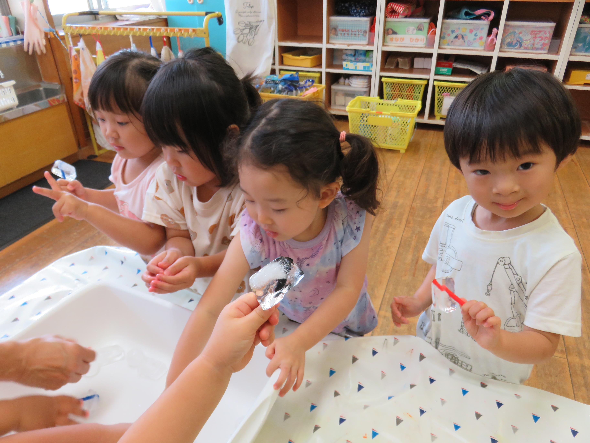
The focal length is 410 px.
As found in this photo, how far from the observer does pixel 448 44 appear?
291 centimetres

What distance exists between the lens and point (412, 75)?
10.0 feet

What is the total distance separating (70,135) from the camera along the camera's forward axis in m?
2.69

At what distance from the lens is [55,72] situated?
262 cm

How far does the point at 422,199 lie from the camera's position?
225 cm

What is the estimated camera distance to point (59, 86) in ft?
8.59

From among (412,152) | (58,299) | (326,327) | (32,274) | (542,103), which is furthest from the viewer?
(412,152)

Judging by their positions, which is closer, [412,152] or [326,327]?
[326,327]

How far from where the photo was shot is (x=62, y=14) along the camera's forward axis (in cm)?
297

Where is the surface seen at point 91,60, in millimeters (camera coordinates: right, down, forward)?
(-1177, -929, 2350)

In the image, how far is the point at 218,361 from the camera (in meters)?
0.50

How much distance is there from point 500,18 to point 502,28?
0.55ft

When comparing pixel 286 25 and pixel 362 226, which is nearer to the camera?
pixel 362 226

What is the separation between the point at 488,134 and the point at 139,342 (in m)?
0.77

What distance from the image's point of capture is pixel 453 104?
2.19 feet

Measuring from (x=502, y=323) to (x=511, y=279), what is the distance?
90 mm

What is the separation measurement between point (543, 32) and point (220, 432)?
307 centimetres

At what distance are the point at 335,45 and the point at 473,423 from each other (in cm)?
307

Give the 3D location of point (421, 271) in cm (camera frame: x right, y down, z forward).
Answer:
(52, 21, 168)

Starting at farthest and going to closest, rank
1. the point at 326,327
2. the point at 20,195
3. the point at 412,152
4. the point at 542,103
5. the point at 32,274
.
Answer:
the point at 412,152 → the point at 20,195 → the point at 32,274 → the point at 326,327 → the point at 542,103

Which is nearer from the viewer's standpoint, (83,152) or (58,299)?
(58,299)

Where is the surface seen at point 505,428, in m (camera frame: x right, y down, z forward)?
(0.29, 0.29, 0.57)

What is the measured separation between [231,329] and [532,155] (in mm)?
470
